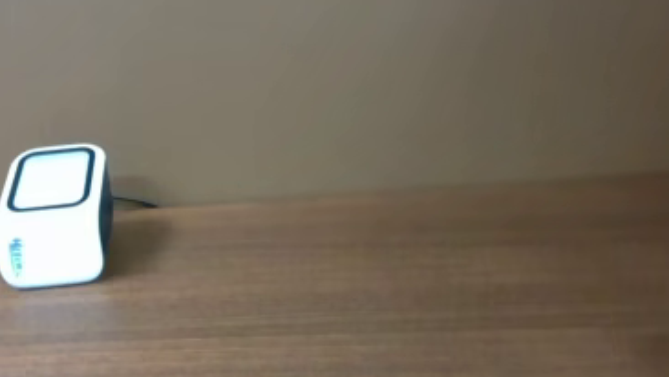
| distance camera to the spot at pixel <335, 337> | 42 cm. |
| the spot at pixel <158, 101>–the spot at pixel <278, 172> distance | 14 cm. |
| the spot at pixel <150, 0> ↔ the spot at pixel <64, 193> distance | 20 cm. |
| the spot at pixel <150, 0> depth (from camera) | 54 cm. |
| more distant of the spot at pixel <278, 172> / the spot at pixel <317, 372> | The spot at pixel <278, 172>. |
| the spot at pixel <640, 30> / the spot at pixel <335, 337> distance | 44 cm. |
